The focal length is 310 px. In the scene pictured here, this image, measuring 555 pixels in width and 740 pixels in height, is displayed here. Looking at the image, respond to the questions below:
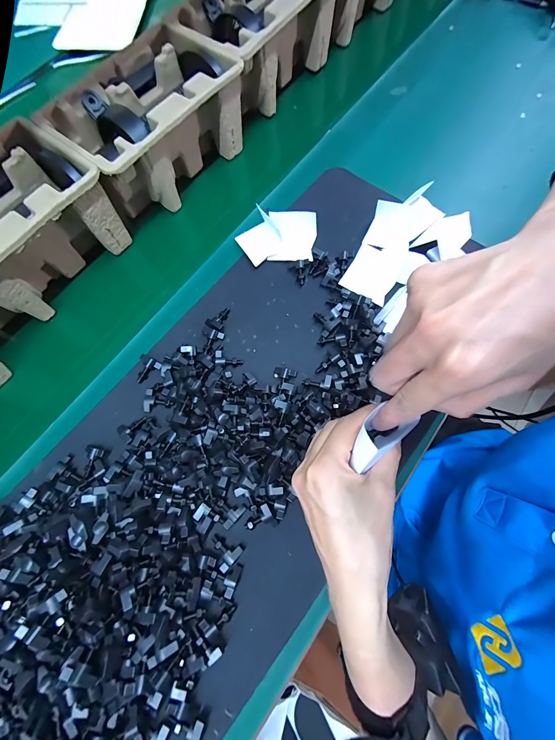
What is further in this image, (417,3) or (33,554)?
(417,3)

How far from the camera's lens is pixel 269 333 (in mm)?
369

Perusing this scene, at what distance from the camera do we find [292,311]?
0.377m

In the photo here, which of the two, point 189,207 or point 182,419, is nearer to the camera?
point 182,419

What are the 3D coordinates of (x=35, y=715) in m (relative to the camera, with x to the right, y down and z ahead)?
(-0.185, 0.264, 0.234)

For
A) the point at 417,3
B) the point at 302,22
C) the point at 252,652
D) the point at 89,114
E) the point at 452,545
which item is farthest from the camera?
the point at 417,3

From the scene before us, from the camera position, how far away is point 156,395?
345 mm

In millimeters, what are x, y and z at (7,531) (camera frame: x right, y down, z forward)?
(-245, 146, 278)

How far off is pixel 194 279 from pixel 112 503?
0.272m

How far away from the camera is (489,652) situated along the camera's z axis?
0.187m

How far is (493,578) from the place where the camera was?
209 mm

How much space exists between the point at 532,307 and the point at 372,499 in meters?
0.140

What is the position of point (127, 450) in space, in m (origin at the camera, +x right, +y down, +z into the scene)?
(-0.159, 0.085, 0.324)

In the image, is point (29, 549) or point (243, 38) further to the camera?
point (243, 38)

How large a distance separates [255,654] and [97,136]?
60.6 centimetres

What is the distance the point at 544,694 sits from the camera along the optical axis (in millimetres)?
158

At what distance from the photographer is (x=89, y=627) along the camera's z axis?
0.786 feet

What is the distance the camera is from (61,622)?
0.770 feet

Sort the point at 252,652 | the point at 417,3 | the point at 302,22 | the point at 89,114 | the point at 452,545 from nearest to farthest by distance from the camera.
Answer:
the point at 452,545
the point at 252,652
the point at 89,114
the point at 302,22
the point at 417,3

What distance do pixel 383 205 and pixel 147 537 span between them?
44.8 centimetres

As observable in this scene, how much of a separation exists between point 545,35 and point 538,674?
0.867m

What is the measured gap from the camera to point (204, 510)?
0.301 meters

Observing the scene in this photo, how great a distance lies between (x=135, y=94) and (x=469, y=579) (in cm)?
62.8
